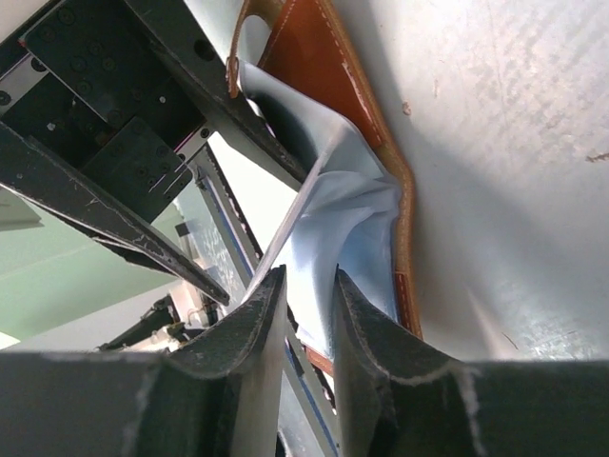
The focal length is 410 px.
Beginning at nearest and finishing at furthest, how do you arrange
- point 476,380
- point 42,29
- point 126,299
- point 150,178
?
1. point 476,380
2. point 42,29
3. point 150,178
4. point 126,299

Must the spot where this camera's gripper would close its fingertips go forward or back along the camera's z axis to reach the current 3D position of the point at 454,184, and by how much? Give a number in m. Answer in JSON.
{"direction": "back", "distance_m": 0.035}

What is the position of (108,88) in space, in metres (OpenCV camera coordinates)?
(-0.086, -0.062, 0.180)

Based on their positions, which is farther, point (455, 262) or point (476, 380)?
point (455, 262)

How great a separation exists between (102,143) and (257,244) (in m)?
0.20

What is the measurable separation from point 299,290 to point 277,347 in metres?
0.05

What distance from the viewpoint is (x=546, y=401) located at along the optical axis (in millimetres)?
31

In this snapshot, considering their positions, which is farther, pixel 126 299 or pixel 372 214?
pixel 126 299

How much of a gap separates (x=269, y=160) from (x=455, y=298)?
0.321 feet

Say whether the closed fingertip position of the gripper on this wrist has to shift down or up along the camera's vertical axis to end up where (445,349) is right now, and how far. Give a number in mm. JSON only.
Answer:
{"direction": "down", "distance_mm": 28}

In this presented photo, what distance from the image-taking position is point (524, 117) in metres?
0.09

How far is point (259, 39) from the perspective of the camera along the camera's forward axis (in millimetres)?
198

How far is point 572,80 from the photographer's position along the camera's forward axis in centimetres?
7.5

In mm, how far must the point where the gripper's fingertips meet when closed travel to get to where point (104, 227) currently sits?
85

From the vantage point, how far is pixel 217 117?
0.629ft

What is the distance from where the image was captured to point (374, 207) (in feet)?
0.44

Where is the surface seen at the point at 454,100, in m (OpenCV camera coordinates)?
(0.038, -0.033, 0.103)

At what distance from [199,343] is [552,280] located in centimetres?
8.2

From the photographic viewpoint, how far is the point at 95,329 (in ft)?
6.72

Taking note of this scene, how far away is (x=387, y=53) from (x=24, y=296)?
6.824 ft

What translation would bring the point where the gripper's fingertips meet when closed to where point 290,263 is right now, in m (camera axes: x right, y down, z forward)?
(-0.006, -0.004, 0.001)

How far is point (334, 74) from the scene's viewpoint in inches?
5.53

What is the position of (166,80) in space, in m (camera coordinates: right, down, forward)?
(-0.065, -0.070, 0.195)

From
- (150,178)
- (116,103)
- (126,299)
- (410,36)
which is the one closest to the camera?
(410,36)

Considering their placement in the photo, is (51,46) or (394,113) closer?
(394,113)

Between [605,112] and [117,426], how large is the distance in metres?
0.09

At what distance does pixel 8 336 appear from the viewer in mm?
1888
